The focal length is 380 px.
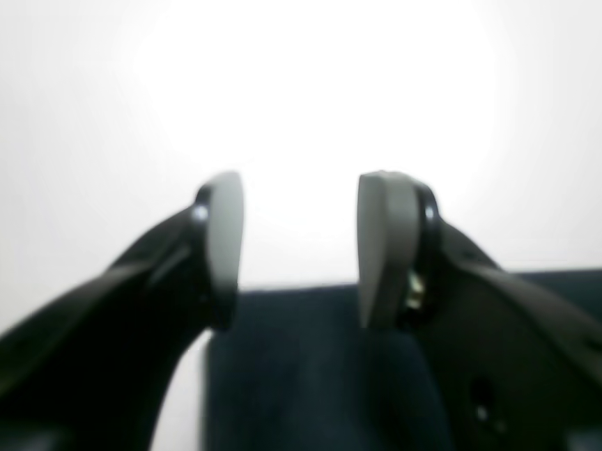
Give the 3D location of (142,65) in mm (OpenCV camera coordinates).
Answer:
(-93, -94, 223)

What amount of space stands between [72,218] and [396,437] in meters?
0.204

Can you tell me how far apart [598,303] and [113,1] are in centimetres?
31.0

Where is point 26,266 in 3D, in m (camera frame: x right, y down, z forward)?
(-0.156, 0.024, 0.217)

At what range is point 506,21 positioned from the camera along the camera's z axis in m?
0.189

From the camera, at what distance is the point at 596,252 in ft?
0.550

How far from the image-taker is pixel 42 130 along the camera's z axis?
0.753 ft

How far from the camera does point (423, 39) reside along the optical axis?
195mm

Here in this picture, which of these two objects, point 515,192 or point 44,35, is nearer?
point 515,192

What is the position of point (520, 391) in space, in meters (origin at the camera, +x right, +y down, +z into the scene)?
(0.036, 0.027, 0.061)

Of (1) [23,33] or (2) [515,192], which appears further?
(1) [23,33]

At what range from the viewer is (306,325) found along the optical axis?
0.595ft

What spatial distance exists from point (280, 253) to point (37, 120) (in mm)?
174

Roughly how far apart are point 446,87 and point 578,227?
0.091 m

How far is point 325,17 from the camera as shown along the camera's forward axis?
8.13 inches

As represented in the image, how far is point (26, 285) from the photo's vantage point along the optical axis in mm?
215

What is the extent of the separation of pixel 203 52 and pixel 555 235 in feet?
0.678

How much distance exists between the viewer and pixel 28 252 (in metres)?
0.218

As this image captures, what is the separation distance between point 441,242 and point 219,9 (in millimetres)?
202

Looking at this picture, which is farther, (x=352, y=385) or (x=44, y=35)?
(x=44, y=35)

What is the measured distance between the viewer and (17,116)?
0.771 ft
